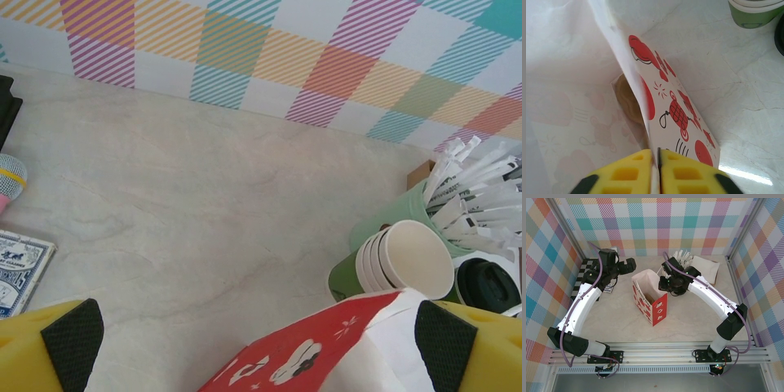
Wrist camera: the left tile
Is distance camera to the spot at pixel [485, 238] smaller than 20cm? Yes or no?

no

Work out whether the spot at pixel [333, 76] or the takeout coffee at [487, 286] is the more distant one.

spot at pixel [333, 76]

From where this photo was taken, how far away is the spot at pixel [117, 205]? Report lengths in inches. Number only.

17

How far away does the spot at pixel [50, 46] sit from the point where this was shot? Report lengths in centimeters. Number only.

45

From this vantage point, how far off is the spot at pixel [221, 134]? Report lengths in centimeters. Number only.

53

